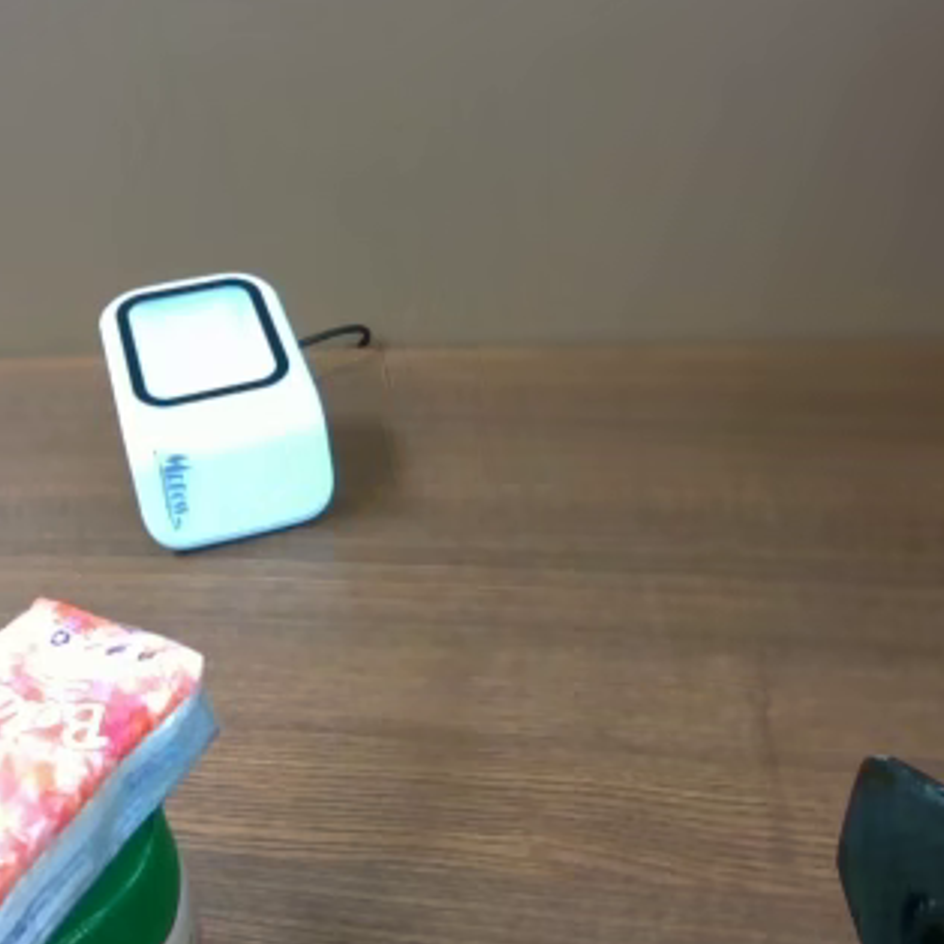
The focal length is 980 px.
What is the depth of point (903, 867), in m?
0.085
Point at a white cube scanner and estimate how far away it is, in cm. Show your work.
Pixel: (217, 404)
Edges: (121, 428), (315, 387)
Size in pixels = sqrt((315 - 121)**2 + (428 - 387)**2) = 198 px
Real size ~ 8.7 cm
Depth = focal length * real size / size in pixels = 980 * 8.7 / 198 = 43.1 cm
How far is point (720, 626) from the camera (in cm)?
36.7
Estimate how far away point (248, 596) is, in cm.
41.0
